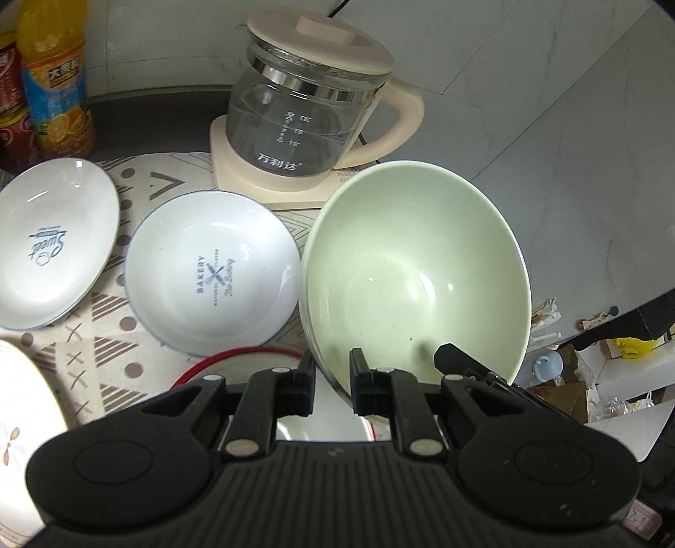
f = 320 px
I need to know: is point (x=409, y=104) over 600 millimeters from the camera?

No.

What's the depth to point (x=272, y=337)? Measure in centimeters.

Around 29.7 centimeters.

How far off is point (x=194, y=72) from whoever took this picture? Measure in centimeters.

Around 32.6 centimeters.

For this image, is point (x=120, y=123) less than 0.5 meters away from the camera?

Yes.

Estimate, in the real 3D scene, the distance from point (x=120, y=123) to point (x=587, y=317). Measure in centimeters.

Around 107.6 centimeters.

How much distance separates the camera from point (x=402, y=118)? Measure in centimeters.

Around 31.4 centimeters.

